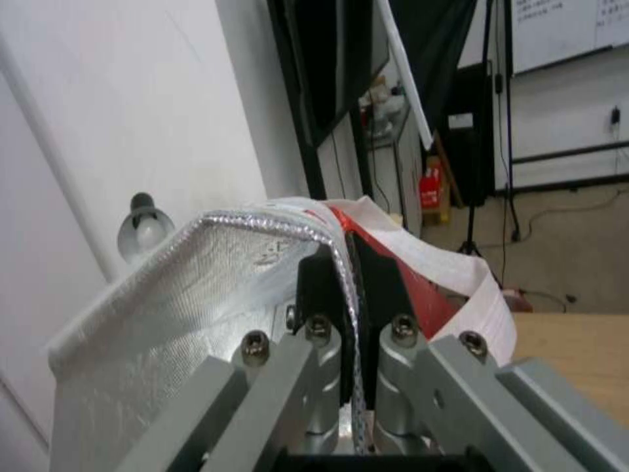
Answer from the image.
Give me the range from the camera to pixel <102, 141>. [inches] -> 41.5 in.
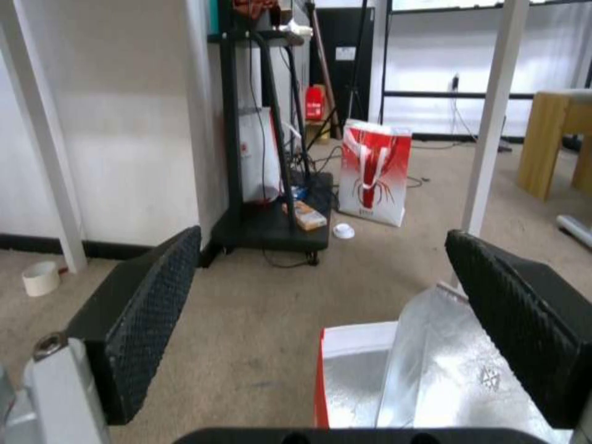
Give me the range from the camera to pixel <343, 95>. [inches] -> 106.4 in.
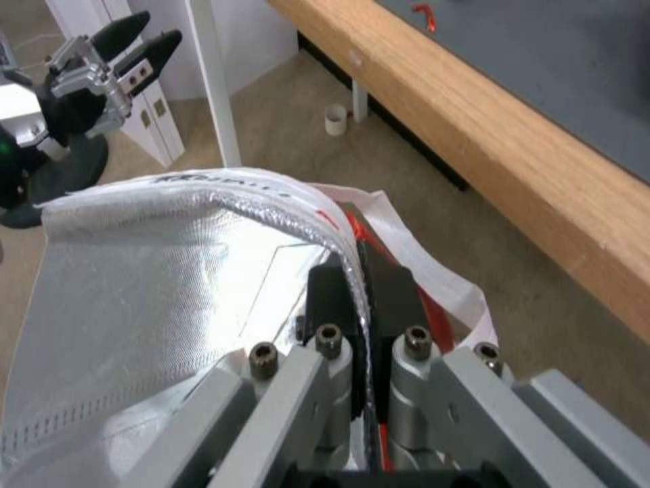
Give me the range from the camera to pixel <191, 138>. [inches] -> 50.7 in.
